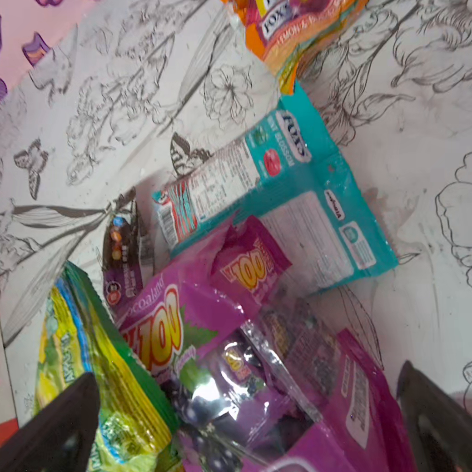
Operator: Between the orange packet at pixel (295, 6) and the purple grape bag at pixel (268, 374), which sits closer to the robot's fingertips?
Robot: the purple grape bag
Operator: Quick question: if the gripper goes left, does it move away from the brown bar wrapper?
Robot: nope
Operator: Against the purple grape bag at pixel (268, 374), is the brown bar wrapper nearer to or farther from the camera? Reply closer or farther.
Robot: farther
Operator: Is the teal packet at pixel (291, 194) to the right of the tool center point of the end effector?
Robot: yep
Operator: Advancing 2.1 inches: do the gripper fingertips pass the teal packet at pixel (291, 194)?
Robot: nope
